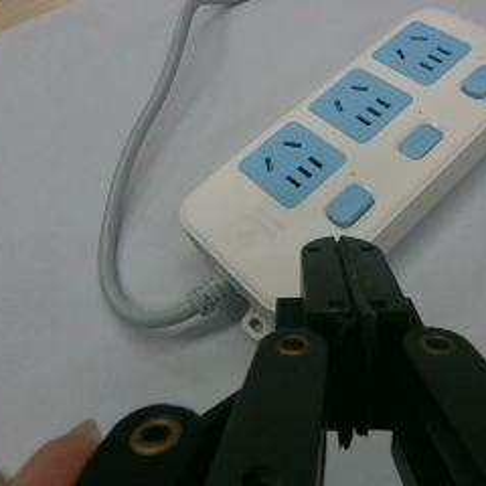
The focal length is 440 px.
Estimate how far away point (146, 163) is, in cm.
23.3
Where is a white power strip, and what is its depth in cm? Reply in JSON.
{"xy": [369, 152], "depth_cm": 18.0}
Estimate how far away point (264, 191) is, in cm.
17.7
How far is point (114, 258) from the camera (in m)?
0.20
